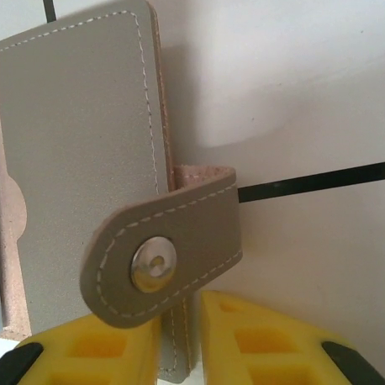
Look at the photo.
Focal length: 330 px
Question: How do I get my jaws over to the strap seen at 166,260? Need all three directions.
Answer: About 0.3 centimeters to the left, 3.4 centimeters up and 2.1 centimeters back.

